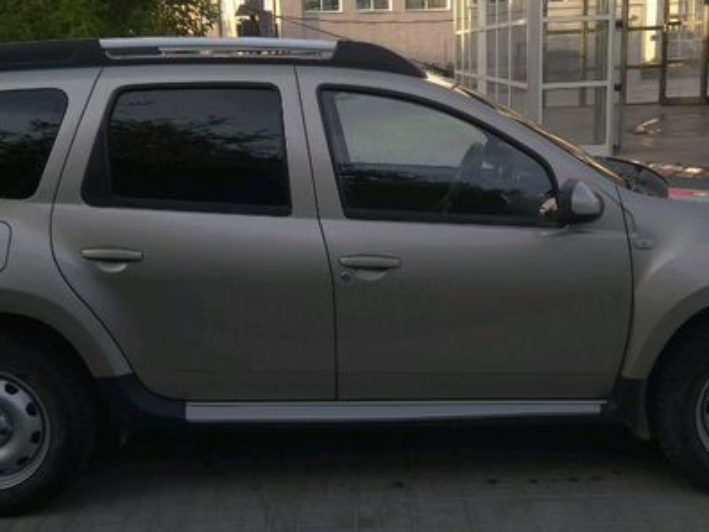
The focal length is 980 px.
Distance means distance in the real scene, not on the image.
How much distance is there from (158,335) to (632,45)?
79.9 ft

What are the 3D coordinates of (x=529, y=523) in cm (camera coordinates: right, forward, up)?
(67, 376, -99)

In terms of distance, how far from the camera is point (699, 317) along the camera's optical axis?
3811mm

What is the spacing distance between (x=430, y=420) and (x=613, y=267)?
92cm

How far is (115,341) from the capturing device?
12.4 feet

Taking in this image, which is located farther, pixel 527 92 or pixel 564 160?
pixel 527 92

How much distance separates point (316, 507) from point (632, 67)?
24148 mm

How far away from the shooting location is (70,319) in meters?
3.72

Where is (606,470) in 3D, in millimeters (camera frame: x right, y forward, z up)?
(1085, 4237, -880)

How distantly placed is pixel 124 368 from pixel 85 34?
1297cm

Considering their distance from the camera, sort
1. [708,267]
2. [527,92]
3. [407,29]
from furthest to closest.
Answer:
[407,29] > [527,92] > [708,267]

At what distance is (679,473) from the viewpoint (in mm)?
4167

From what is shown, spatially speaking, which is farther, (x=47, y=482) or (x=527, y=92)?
(x=527, y=92)

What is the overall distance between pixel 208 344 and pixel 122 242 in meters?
0.51

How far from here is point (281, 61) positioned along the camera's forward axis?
391 centimetres

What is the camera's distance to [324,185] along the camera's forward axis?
3.77 meters

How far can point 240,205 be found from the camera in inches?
149

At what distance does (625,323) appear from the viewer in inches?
148

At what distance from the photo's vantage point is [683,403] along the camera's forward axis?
3.81 metres

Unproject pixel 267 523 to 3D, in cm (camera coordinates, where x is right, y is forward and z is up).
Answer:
(-34, 383, -100)

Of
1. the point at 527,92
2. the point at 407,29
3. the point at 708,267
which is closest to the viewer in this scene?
the point at 708,267

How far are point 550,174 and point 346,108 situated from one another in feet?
2.75

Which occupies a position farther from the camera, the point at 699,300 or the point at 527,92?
the point at 527,92
